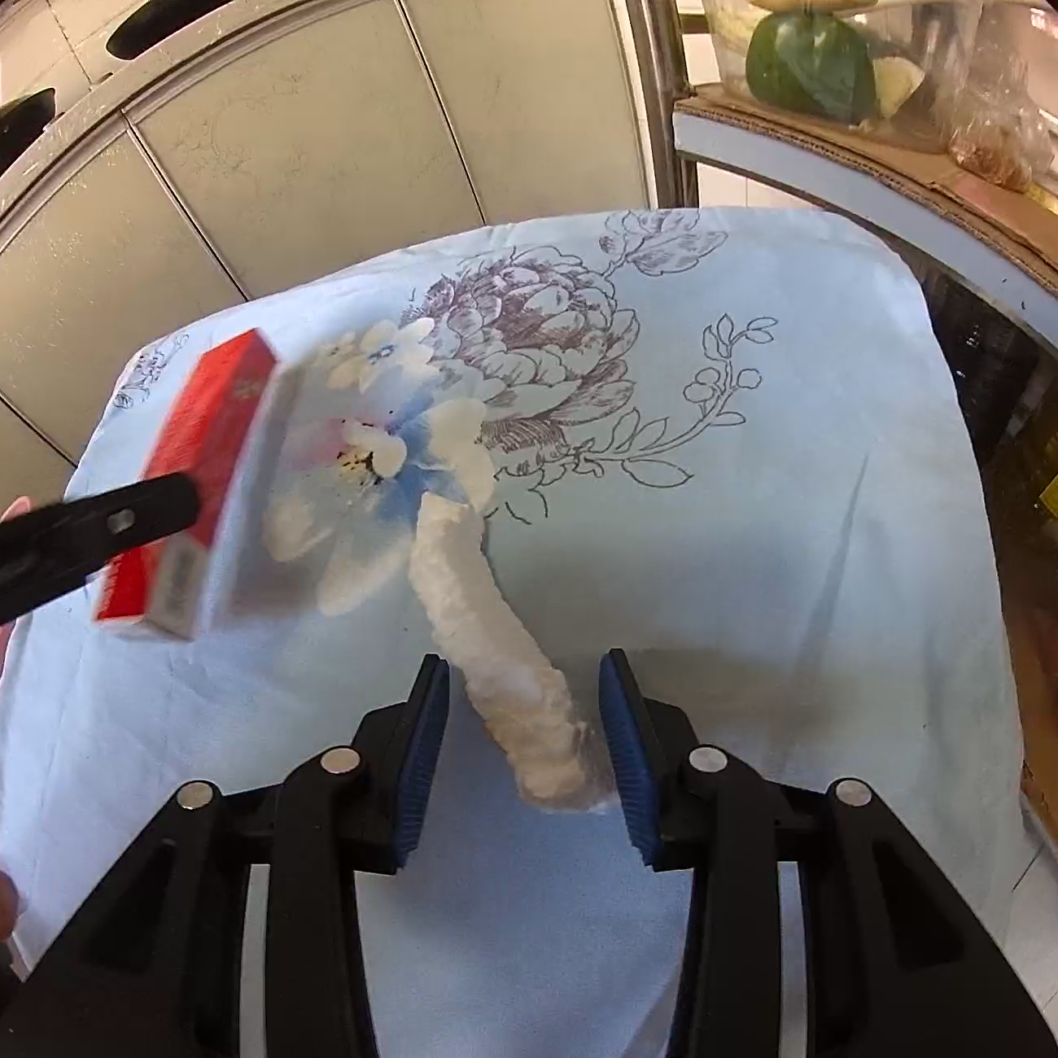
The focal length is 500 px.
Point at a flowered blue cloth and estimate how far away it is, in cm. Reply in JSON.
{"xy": [704, 431], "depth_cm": 15.5}
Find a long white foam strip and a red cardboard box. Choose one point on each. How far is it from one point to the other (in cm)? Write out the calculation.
Long white foam strip: pixel (518, 692), depth ~ 11.9 cm
Red cardboard box: pixel (156, 582), depth ~ 12.7 cm
Offset across the image ~ 11.7 cm
Depth offset = 12.7 - 11.9 = 0.8 cm
Distance = sqrt(offset across the image**2 + depth offset**2) = sqrt(11.7**2 + 0.8**2) = 11.7 cm
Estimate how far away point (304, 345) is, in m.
0.237
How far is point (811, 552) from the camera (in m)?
0.126
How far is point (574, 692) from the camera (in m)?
0.128
